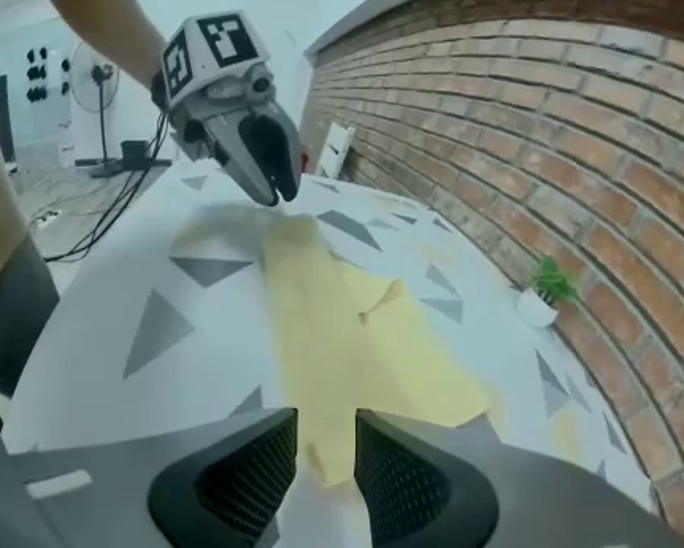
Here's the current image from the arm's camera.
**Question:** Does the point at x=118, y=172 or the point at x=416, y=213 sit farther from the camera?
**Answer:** The point at x=118, y=172.

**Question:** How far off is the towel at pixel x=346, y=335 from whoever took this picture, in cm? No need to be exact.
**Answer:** Approximately 19 cm.

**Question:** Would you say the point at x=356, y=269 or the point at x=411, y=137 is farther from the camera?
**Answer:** The point at x=411, y=137.

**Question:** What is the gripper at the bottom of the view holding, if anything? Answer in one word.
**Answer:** Nothing

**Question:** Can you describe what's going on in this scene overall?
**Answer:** A yellow cloth lies partly folded on a white surface patterned with grey and yellow triangles, beside a brick wall. One gripper's dark jaws show at the bottom of the view, while another gripper with black-and-white square markers reaches in from the upper left near an arm. A small potted plant sits by the wall, and a standing fan is visible in the background.

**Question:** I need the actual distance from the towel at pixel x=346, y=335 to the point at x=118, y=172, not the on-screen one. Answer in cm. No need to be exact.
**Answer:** Approximately 310 cm.

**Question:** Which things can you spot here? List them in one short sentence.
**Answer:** I can see a yellow cloth, two grippers, a potted plant, a brick wall, a standing fan, some black cables and a patterned surface.

